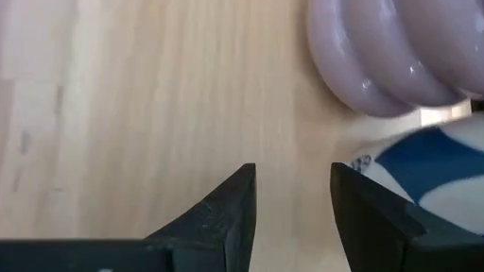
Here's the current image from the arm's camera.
Input: Which way is the purple mug at pixel [412, 36], left or right of the gripper jaws? Answer in JSON.
Output: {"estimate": "right"}
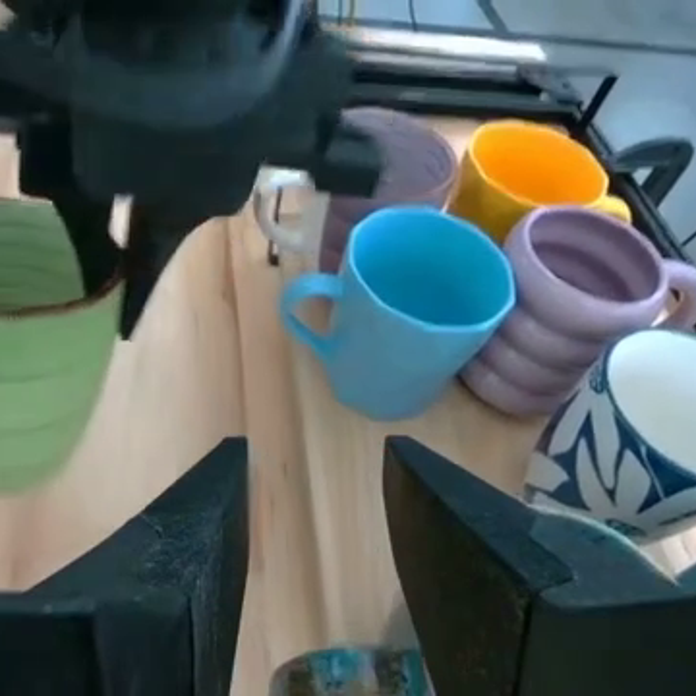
Input: Which way is the orange mug at pixel [530, 173], left or right of the gripper jaws? Answer in JSON.
Output: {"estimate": "right"}
